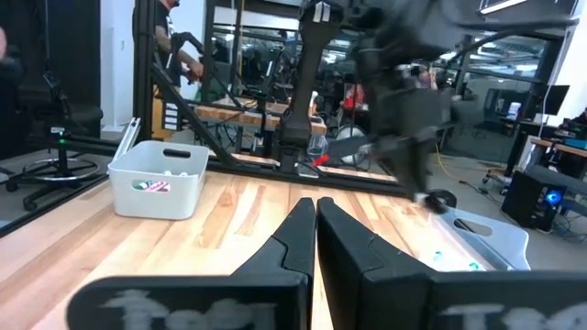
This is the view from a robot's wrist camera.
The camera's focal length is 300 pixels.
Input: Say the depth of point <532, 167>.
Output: That's 3.262 m.
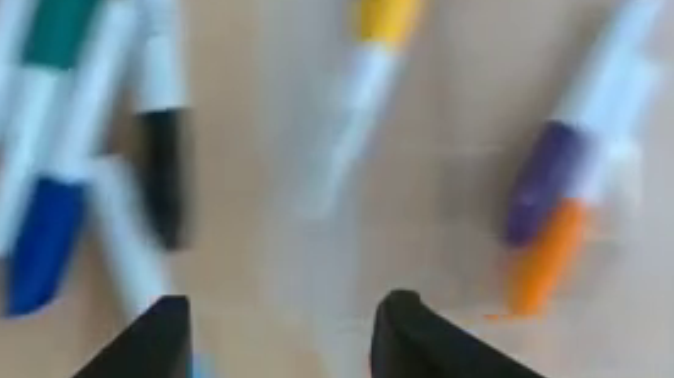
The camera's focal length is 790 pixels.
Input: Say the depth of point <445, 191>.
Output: That's 0.244 m.
